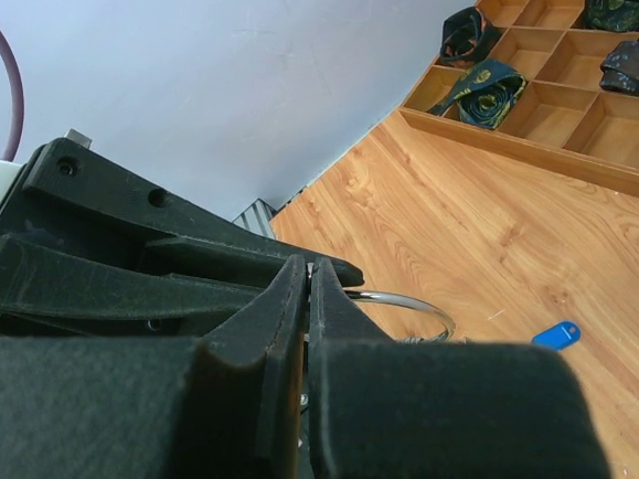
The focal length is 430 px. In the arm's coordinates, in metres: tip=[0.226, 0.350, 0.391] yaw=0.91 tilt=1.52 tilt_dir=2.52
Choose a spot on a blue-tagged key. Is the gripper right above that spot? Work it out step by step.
Blue-tagged key: at (564, 334)
Where the gripper would land: (537, 432)
Gap right in the image: about 0.050 m
Gap up in the image: about 0.082 m
Image right, in the arm's axes = (cos(yaw), sin(yaw)) = (cos(0.91), sin(0.91)) = (0.614, 0.790)
Image up, in the arm's axes = (-sin(yaw), cos(yaw)) = (-0.790, 0.614)
Move = gap right * image right + gap up * image up = 0.050 * (0.614, 0.790) + 0.082 * (-0.790, 0.614) = (-0.034, 0.090) m
Goal = tip + move = (0.226, 0.350) + (-0.034, 0.090) = (0.192, 0.440) m
Distance to move = sqrt((-0.034)^2 + 0.090^2) = 0.096 m
Lined up (within 0.02 m)? 0.096 >= 0.02, so no
